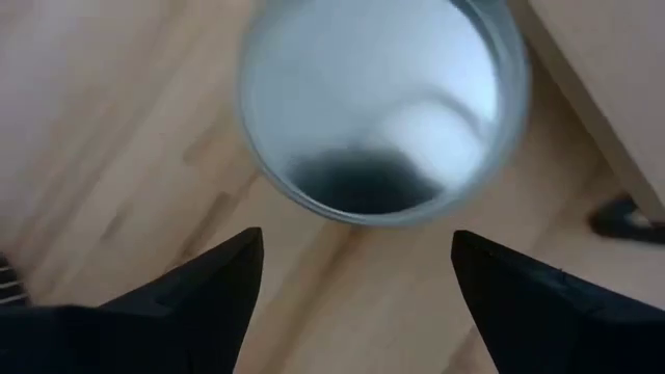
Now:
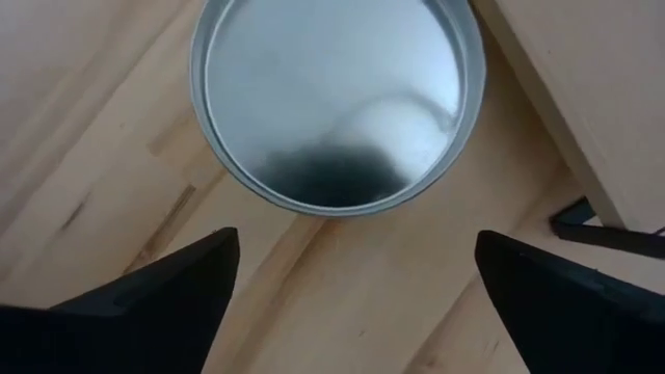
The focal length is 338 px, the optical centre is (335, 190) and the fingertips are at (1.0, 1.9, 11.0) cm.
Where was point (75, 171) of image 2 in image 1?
[116, 184]
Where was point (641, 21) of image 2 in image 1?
out of view
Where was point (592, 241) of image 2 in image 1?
[634, 236]
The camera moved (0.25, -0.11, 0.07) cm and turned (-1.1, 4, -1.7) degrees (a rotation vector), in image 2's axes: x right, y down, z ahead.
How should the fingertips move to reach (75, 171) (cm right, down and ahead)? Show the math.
Same point in image 1: (116, 184)
Lens distortion: small
Corrected for the turn = (116, 184) rotated by (1.1, -4, 1.7) degrees = (81, 170)
Disparity in x = 81 − 75 = 6 px, too small to triangulate
Depth ≈ 16.5 cm
Right of the camera ≈ -12.9 cm
Down from the camera ≈ -0.9 cm
Offset = (right, down, depth) − fingertips = (-12.9, -0.9, 16.5) − (1.0, 1.9, 11.0) = (-13.9, -2.8, 5.5) cm
Would the fingertips close on that exact spot? no
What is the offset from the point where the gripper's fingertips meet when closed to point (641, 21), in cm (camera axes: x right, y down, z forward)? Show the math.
Same point in image 1: out of view, so can't triangulate
Depth ≈ 14.0 cm
Right of the camera ≈ 12.9 cm
Down from the camera ≈ -7.1 cm
Offset = (right, down, depth) − fingertips = (12.9, -7.1, 14.0) − (1.0, 1.9, 11.0) = (11.9, -9.0, 3.0) cm
Would the fingertips close on that exact spot? no
